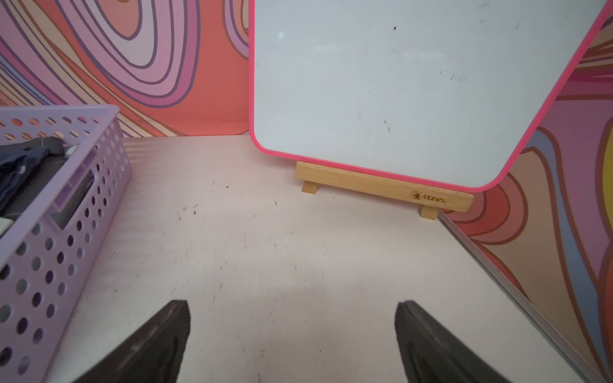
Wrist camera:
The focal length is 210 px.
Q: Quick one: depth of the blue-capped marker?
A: not in frame
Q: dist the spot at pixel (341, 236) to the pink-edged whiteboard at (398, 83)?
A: 156 millimeters
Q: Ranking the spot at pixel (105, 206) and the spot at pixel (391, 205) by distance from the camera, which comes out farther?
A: the spot at pixel (391, 205)
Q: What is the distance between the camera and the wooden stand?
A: 253 millimeters
